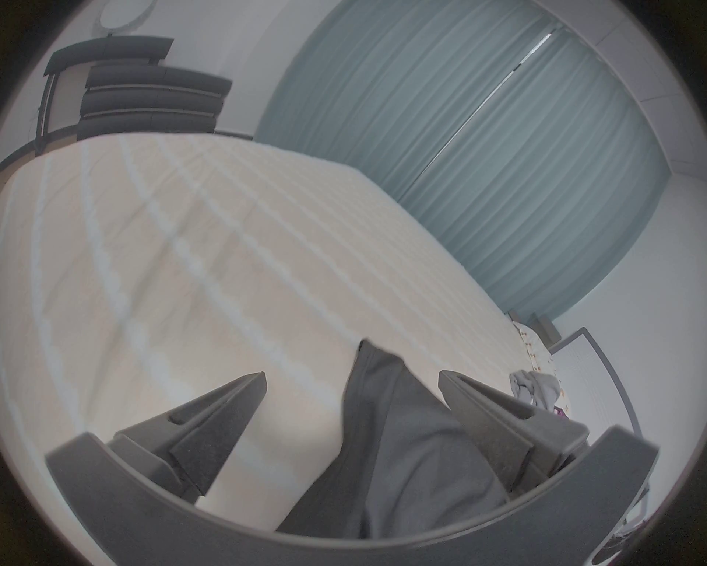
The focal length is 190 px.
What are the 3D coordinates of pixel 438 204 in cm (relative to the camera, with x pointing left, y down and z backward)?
(-61.7, -56.8, -125.5)

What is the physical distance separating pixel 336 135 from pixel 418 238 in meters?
1.211

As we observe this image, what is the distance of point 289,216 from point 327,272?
122 millimetres

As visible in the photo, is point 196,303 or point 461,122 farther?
point 461,122

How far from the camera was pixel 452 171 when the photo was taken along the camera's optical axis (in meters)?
1.119

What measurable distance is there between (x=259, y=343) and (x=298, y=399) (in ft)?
0.187

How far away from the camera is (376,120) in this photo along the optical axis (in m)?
1.148

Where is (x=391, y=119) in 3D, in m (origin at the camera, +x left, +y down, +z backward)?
(-0.284, -1.185, -1.107)

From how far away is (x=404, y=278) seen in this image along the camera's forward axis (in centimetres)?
40.0

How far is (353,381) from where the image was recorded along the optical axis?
0.544 ft

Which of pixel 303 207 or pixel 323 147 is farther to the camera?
pixel 323 147

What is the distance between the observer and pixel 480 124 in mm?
899

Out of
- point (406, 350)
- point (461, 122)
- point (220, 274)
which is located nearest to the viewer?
point (220, 274)

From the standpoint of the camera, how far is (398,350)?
24.2 cm

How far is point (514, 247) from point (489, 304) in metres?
0.663

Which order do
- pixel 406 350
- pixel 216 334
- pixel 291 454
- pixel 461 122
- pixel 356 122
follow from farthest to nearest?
pixel 356 122
pixel 461 122
pixel 406 350
pixel 216 334
pixel 291 454

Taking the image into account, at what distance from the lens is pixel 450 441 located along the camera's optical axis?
174 mm

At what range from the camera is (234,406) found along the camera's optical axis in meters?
0.064

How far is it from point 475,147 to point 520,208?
0.528 m

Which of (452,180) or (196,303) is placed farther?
(452,180)

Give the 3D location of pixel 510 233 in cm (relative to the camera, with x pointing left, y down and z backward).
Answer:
(-114.7, -35.5, -111.7)

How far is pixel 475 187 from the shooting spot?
3.605 ft

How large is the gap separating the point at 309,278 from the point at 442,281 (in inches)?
18.60
